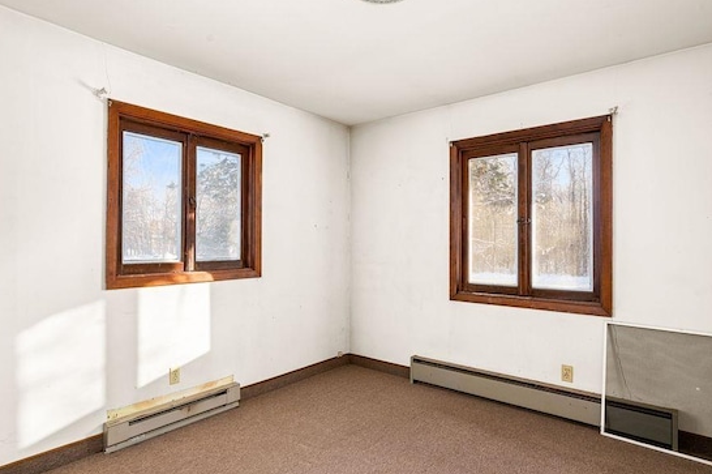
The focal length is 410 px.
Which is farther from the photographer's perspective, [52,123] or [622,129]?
[622,129]

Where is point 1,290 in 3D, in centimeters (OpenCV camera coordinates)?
(-190, 29, 214)

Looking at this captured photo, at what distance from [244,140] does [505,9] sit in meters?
2.13

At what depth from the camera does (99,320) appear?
252 centimetres

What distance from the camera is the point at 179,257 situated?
9.98 ft

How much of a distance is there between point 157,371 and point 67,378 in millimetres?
559

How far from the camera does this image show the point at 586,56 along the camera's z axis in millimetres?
2879

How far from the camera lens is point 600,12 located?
234 centimetres

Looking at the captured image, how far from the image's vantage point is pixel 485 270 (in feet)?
12.1

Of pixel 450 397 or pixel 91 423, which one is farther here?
pixel 450 397

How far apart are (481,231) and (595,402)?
1542 mm

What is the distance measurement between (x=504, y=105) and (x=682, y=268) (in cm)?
175

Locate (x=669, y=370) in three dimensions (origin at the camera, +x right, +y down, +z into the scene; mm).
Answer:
(2012, 858, 2709)

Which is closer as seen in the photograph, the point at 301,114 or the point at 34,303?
the point at 34,303

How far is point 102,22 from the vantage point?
93.4 inches

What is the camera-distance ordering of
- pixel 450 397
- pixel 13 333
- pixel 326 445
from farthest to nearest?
1. pixel 450 397
2. pixel 326 445
3. pixel 13 333

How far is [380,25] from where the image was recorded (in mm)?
2438

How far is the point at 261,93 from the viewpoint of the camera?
140 inches

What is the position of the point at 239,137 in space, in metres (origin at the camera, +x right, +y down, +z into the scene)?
(-0.97, -0.82, 3.41)

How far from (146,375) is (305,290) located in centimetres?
163

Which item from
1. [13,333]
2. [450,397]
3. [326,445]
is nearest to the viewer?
[13,333]

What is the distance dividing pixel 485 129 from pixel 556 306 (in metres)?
1.56

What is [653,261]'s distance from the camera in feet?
9.34
